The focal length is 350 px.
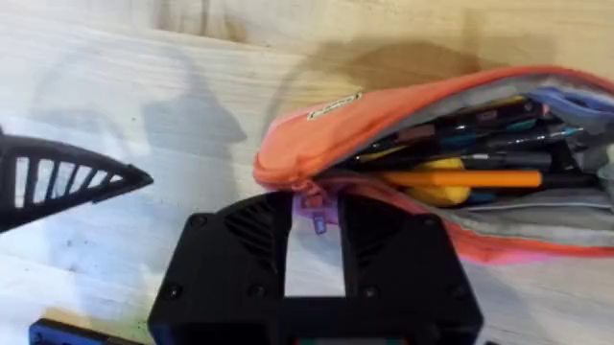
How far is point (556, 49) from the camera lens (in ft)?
0.764

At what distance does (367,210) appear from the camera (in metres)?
0.154

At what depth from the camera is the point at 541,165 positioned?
218mm

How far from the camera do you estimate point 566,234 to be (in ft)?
0.645

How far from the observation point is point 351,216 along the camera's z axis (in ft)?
0.501

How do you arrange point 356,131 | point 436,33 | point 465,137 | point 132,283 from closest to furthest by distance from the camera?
point 356,131, point 465,137, point 436,33, point 132,283

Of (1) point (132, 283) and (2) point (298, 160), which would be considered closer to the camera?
(2) point (298, 160)

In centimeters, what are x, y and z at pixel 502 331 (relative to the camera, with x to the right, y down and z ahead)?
(15.4, 13.2, 28.2)

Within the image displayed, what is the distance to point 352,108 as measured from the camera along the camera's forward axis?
8.12 inches

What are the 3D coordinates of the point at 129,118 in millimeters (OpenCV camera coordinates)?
(-148, -40, 286)

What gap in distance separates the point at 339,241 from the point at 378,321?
0.190 m

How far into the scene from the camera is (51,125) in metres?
0.297

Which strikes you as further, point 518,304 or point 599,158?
point 518,304

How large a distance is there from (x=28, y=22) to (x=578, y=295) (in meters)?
0.480

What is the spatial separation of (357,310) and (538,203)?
170 mm

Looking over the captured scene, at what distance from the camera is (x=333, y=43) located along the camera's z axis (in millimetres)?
252

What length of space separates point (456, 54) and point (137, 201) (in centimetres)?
27.8
